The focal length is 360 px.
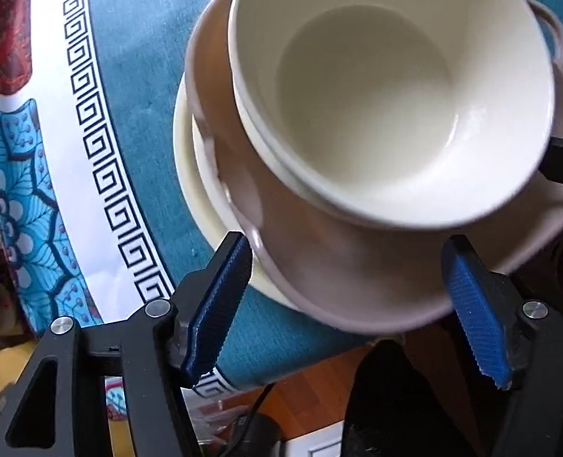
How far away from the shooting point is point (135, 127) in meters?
0.204

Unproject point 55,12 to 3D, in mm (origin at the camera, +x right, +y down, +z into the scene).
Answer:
(-193, -152, 204)

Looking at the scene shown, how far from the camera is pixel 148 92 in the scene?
0.664 ft

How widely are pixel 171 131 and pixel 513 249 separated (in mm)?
189

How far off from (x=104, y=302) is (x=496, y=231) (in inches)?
8.84

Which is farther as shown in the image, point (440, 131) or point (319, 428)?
point (319, 428)

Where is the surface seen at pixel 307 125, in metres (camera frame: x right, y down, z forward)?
(0.010, -0.041, 0.136)

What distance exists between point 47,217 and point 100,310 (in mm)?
73

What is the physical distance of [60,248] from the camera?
8.37 inches

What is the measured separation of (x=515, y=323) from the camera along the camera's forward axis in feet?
0.223

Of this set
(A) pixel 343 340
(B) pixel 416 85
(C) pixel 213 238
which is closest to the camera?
(B) pixel 416 85

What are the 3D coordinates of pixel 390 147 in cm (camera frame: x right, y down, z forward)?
(4.4, -3.2, 13.6)

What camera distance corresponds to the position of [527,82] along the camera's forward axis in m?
0.099

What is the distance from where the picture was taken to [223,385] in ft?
0.691

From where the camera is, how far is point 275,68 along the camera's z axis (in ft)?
0.426

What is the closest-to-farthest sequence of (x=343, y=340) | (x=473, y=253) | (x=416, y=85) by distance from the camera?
(x=473, y=253) → (x=416, y=85) → (x=343, y=340)

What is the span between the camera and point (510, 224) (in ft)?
0.397

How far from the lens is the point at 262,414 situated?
0.955 metres

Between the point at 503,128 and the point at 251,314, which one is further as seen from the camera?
the point at 251,314

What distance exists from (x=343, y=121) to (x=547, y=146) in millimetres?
80

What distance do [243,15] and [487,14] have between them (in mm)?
96

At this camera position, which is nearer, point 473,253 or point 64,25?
point 473,253

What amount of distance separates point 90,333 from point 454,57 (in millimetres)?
166
